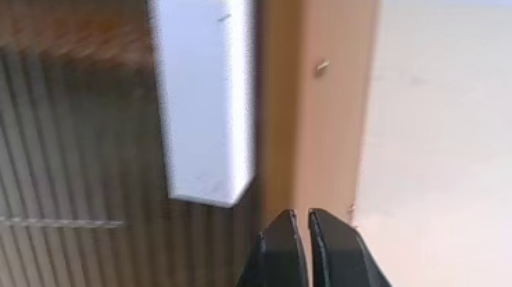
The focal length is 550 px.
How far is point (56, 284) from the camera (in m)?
0.228
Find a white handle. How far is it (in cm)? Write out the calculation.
Location: (204, 88)
Endpoints: (158, 90), (254, 90)
Apparent size = 254 - 158 = 96 px
True size ≈ 2.5 cm
Distance from the camera = focal length * true size / apparent size = 550 * 2.5 / 96 = 14.3 cm
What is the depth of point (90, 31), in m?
0.156
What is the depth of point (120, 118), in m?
0.170
